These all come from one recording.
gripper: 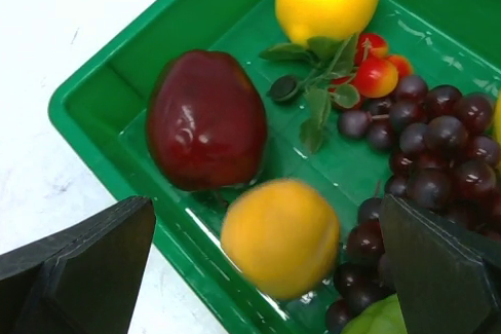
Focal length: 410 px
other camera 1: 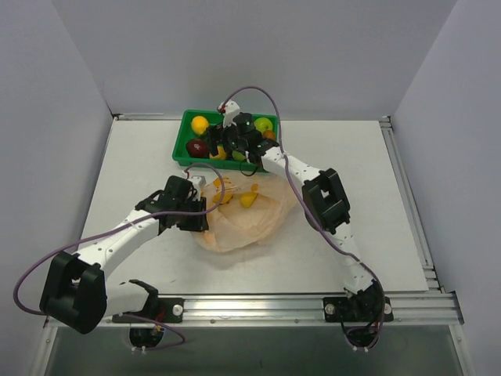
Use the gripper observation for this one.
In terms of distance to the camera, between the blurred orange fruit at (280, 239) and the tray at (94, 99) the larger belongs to the tray.
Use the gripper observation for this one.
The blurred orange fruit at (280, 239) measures 0.06 metres across.
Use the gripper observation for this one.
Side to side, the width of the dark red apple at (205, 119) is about 0.07 metres.
